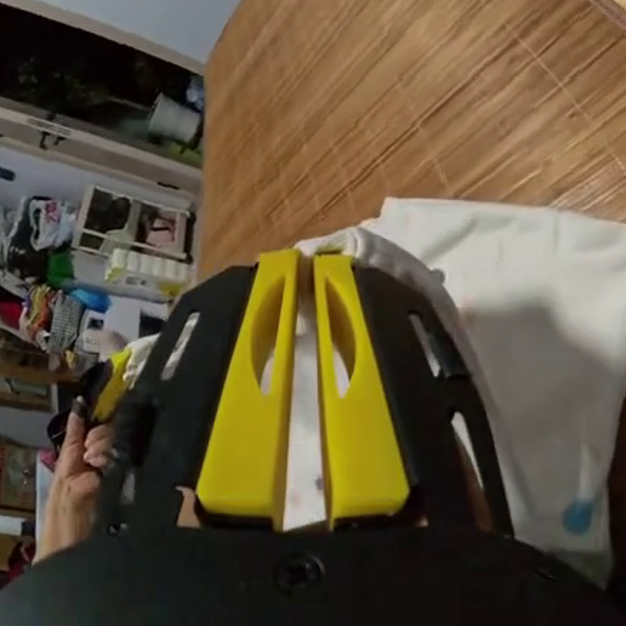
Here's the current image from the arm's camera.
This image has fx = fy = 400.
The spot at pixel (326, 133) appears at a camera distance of 0.58 m.
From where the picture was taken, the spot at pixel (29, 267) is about 2.65 m away.
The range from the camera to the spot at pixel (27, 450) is 3.79 m.
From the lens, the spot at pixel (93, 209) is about 2.68 m away.
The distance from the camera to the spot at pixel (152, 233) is 2.91 m.
